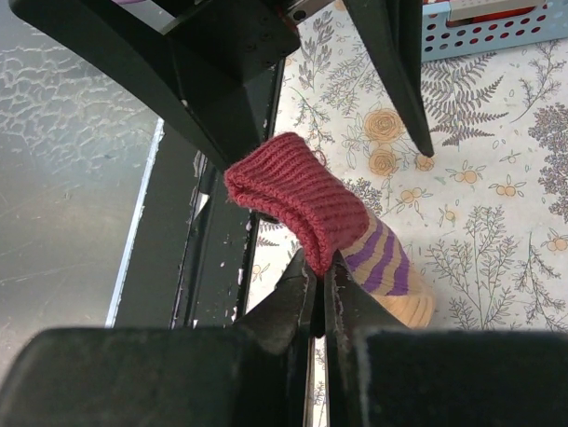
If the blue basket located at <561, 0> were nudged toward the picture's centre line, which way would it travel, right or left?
left

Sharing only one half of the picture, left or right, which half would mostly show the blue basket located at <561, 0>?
right

